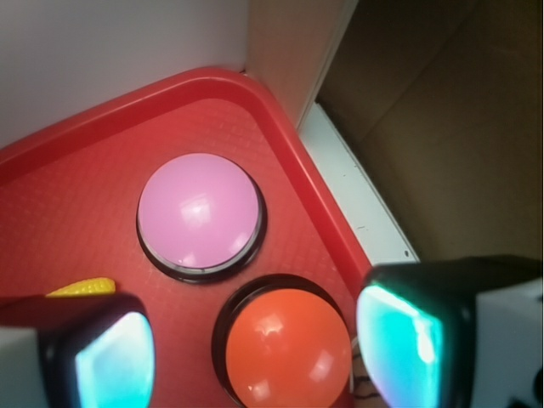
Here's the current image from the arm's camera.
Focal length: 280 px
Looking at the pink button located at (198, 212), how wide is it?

Around 7.0 centimetres

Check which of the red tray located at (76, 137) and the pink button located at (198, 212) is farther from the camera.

The red tray

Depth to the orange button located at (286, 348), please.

Around 14.7 centimetres

